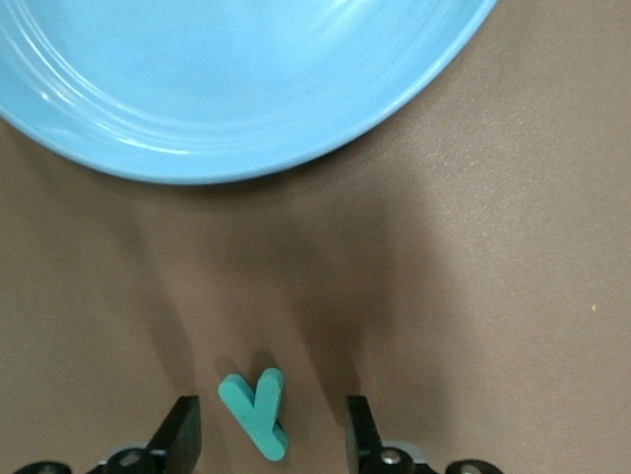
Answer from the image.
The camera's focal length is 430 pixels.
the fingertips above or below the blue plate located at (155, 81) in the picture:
below
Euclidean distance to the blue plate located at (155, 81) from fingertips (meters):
0.128
